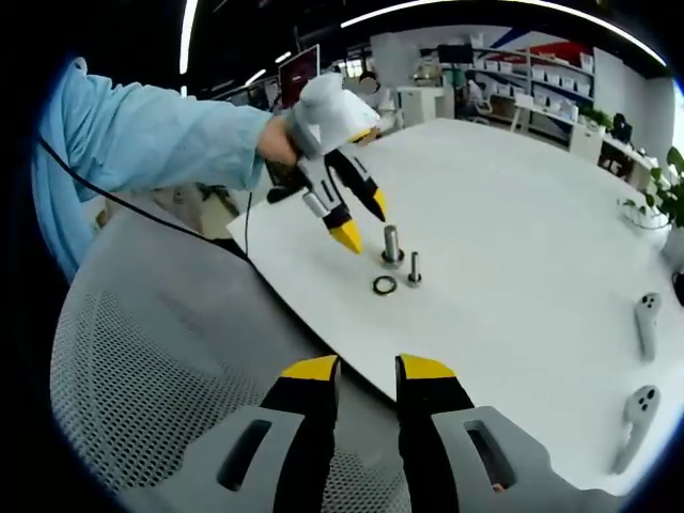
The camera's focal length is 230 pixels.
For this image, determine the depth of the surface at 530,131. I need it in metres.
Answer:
Roughly 3.131 metres.
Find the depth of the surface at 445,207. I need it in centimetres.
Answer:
The surface at 445,207 sits about 42.4 centimetres away.
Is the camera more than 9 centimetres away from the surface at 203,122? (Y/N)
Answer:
Y.
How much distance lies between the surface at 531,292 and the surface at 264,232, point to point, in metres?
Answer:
Straight line: 0.530 metres.
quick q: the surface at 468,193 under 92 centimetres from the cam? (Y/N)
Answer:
Y.
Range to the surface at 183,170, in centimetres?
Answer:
It's about 19.2 centimetres away.
